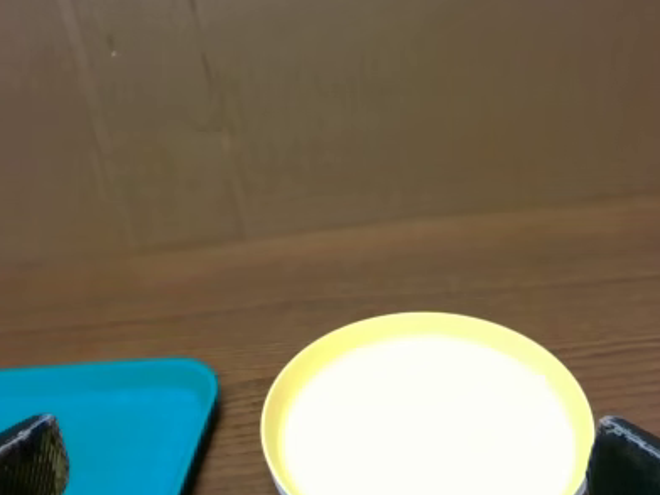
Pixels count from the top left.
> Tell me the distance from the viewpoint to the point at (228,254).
I'd say 0.626 metres.
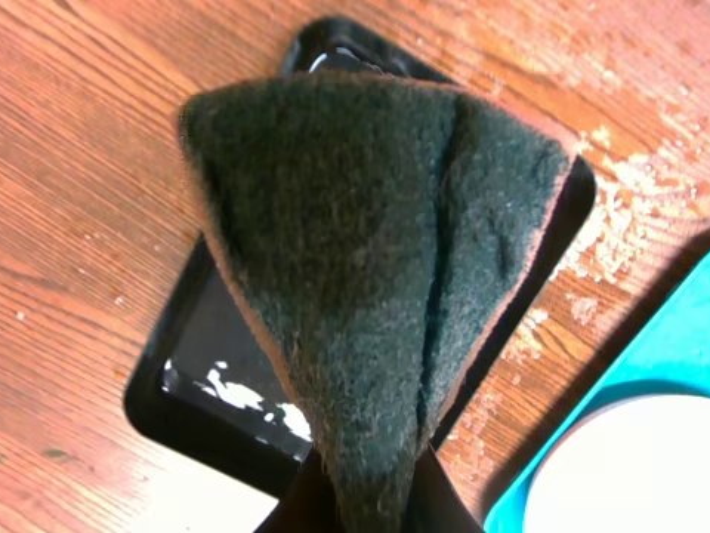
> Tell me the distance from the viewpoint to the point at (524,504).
I'd say 0.339 metres.
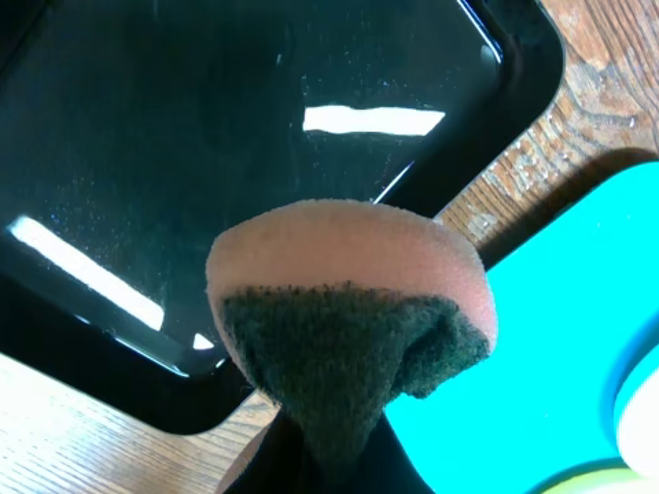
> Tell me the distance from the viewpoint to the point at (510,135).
I'd say 0.198 metres.
